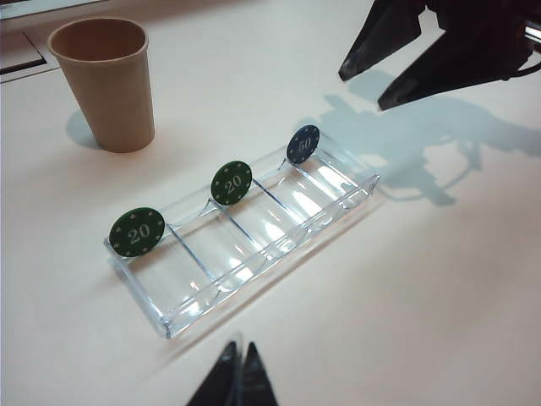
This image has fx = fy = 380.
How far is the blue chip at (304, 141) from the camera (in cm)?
35.3
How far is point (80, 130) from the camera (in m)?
0.366
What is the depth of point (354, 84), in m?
0.460
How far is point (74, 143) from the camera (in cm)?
35.4
